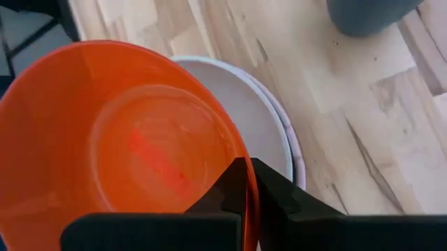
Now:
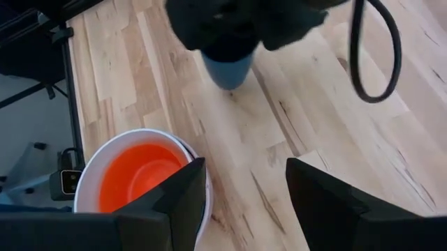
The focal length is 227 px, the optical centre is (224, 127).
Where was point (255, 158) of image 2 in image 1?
[355, 99]
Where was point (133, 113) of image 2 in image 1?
[156, 38]
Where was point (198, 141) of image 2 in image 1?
[258, 74]
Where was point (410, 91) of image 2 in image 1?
out of view
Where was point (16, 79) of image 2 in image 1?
[29, 15]
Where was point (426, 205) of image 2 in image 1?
out of view
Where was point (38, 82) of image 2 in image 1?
[51, 17]
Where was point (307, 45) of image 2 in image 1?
out of view
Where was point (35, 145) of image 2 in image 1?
hidden
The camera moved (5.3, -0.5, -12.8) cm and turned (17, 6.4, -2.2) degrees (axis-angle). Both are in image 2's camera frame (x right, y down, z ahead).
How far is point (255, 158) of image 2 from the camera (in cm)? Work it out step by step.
Match in image 1: (355, 99)
Lens distortion: small
Without the rotation = (355, 99) rotated by (-17, -6.4, 2.2) degrees = (324, 171)
Disparity in x = 324 - 255 = 69 px
Pixels from centre = 324 - 224 = 100 px
Depth = (focal length * move right - pixels from centre * move ahead) / disparity = (227 * 5.3 - 100 * (-12.8)) / 69 = (1203.1 - (-1280)) / 69 = 2483.1 / 69 = 36.0 cm
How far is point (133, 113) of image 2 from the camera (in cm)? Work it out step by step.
Match in image 1: (156, 38)
Lens distortion: small
Without the rotation = (156, 38) rotated by (-17, -6.4, 2.2) degrees = (135, 105)
Disparity in y = 105 - 113 = -8 px, too small to triangulate
Depth ≈ 43.8 cm
